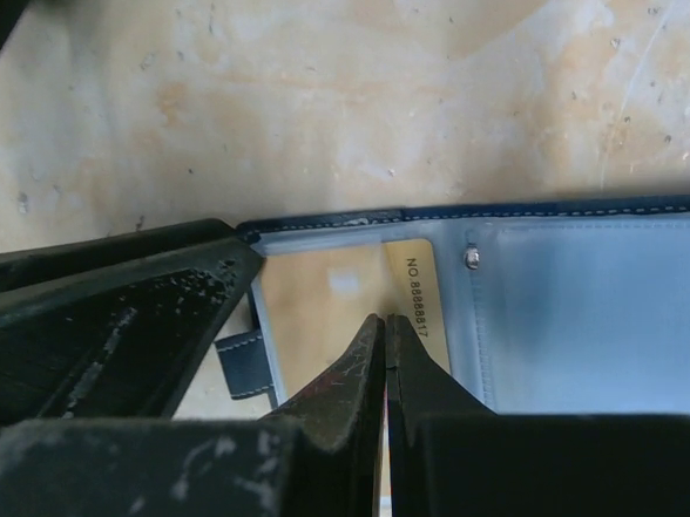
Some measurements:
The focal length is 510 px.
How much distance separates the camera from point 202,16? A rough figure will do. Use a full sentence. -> Along the camera's viewing axis, point 202,16 is 157 mm out.
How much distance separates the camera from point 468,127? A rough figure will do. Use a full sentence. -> Along the camera's viewing axis, point 468,127 is 134 mm out.
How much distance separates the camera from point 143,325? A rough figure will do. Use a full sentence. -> Along the camera's viewing axis, point 143,325 is 137 mm out.
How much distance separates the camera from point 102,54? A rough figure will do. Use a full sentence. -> Along the camera's viewing axis, point 102,54 is 175 mm out.
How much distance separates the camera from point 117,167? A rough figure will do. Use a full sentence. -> Along the camera's viewing axis, point 117,167 is 187 mm out.
